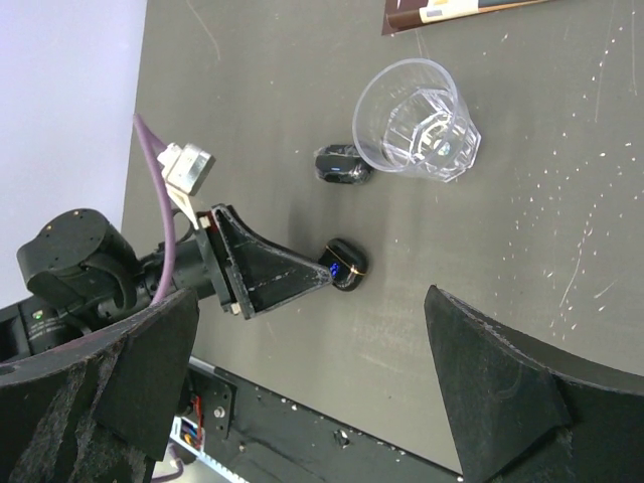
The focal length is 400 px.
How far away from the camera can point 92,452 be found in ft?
0.254

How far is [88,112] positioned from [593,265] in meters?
0.776

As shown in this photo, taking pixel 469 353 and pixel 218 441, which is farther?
pixel 218 441

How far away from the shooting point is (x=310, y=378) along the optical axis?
432mm

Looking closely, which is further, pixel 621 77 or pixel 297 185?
pixel 297 185

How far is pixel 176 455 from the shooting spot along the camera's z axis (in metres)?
0.563

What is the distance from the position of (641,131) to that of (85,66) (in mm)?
791

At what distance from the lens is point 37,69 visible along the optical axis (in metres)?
0.629

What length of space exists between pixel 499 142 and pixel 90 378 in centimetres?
33.9

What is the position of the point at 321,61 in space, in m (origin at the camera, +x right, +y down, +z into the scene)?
(0.000, -0.211, 0.453)

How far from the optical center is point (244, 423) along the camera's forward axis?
48.5 cm

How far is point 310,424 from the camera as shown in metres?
0.426

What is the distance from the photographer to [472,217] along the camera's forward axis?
34.0 cm

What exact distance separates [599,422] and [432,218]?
312mm

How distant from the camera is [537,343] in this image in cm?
9.5

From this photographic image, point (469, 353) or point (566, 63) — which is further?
point (566, 63)

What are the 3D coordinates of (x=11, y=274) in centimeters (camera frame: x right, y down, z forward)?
(-50.1, 4.8, 62.9)

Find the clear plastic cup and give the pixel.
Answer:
(418,119)
